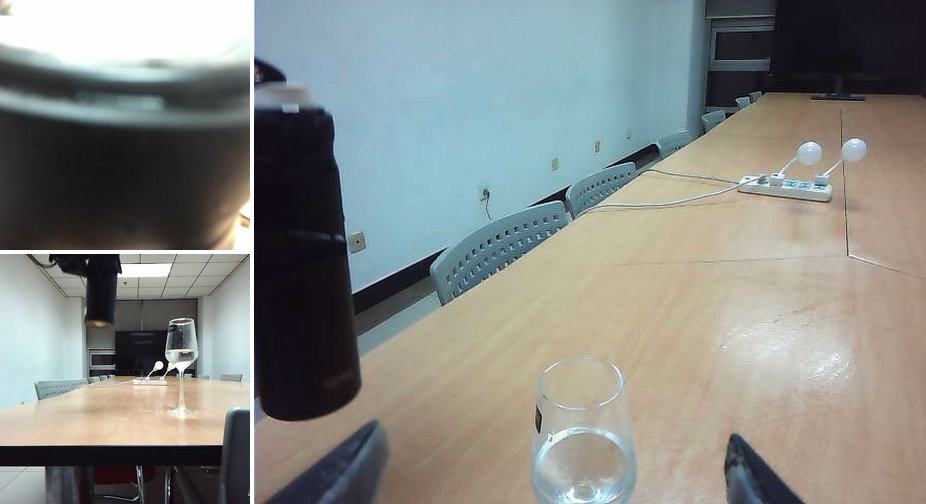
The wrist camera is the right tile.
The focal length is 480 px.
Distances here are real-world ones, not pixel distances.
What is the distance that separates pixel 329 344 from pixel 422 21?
2.69 metres

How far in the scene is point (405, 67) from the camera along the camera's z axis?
8.248 feet

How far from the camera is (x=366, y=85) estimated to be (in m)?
2.33

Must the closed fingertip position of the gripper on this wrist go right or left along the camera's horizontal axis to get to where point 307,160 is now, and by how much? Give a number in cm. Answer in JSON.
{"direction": "left", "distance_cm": 16.1}

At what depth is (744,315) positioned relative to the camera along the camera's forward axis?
854 millimetres

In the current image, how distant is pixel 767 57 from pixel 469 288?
221.87 inches

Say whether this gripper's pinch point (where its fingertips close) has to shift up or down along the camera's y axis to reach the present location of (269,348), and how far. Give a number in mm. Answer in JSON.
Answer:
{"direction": "down", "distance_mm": 26}

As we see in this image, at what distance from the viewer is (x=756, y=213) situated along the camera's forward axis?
1401 mm

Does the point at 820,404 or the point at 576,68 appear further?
the point at 576,68

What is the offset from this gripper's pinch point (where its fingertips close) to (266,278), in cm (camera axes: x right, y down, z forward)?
(-18.6, -2.1, 18.7)

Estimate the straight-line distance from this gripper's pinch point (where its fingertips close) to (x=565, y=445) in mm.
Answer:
239

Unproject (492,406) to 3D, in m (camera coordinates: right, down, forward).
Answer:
(-0.139, 0.209, 0.639)

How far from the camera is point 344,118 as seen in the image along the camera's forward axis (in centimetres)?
225.7

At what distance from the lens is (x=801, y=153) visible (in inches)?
55.49

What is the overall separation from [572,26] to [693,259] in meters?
3.34

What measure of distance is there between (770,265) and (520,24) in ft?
9.44

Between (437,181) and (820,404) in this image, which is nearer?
(820,404)

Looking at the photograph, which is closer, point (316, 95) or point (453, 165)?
point (316, 95)

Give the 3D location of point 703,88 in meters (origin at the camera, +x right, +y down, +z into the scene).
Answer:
(1.381, -2.073, 6.135)

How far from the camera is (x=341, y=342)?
334 millimetres

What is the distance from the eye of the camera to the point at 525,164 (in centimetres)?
361.8

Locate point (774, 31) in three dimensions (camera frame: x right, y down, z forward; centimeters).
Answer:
(198.6, -244.8, 535.1)

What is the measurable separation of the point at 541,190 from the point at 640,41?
2342 millimetres

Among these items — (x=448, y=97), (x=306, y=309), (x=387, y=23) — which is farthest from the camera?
(x=448, y=97)

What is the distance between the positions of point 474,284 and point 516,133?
2.61 meters

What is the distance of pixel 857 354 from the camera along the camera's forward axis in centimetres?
74.0

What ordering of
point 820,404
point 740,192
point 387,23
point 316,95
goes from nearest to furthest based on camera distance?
point 820,404, point 740,192, point 316,95, point 387,23
